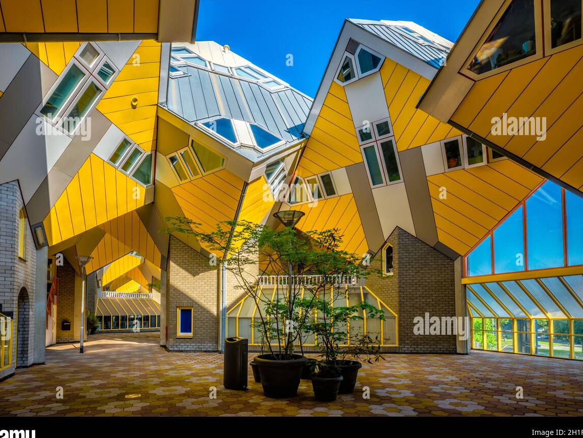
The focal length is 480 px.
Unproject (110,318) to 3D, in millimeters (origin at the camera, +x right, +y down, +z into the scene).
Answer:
(-11760, 6409, 31319)

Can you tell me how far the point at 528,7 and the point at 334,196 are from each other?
10.3 metres

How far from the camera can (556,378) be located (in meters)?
11.0

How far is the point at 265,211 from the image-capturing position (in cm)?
1797

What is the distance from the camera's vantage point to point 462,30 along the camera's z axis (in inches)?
345

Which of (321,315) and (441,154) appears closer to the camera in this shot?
(441,154)

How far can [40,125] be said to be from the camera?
10.9 m

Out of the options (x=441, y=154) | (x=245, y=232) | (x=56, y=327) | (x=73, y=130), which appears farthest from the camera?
(x=56, y=327)

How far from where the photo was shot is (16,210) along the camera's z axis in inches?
471

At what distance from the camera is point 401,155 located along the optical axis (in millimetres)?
15042

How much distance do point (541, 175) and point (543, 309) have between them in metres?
5.95

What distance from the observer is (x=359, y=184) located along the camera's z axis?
16.7 meters

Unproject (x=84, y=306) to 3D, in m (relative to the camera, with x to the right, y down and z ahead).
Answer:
(-8.14, 3.44, 18.94)

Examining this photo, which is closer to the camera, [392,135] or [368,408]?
[368,408]

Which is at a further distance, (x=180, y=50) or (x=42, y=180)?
(x=180, y=50)

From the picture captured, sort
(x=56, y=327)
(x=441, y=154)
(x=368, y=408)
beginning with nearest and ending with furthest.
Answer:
(x=368, y=408), (x=441, y=154), (x=56, y=327)

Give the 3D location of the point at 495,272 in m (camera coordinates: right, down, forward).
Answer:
(6.90, 1.82, 16.38)

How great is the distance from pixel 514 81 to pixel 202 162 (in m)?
9.23

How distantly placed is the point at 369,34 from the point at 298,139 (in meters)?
4.10

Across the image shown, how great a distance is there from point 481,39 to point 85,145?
9.86 m

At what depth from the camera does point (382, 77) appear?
1403cm

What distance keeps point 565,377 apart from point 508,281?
5.36 meters
